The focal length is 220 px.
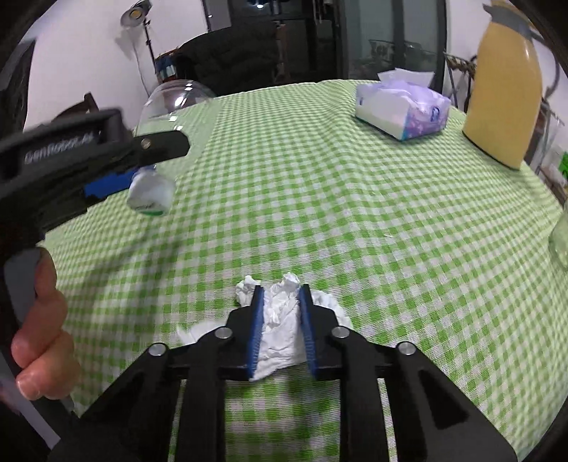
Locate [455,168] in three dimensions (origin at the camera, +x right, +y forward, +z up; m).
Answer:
(0.207, 0.191, 0.080)

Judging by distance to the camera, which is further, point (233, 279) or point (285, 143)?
point (285, 143)

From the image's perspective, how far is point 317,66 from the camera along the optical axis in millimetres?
2462

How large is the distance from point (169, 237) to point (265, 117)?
24.7 centimetres

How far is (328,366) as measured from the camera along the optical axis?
0.06 metres

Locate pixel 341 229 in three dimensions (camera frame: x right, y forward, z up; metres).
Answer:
(0.043, 0.154, 0.004)

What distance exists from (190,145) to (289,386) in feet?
0.51

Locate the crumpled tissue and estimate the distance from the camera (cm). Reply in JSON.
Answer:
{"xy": [284, 320], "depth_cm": 10.6}

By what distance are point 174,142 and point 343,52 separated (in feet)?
6.68

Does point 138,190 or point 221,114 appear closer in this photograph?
point 138,190

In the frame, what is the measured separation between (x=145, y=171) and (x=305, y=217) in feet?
0.39

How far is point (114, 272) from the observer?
0.15 m

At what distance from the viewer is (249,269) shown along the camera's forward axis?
14.3 centimetres

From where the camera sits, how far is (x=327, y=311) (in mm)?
93

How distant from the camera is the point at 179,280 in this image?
5.60 inches

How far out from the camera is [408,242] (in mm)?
140

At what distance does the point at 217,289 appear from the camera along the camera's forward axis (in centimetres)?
13.5

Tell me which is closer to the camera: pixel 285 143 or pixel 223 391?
pixel 223 391
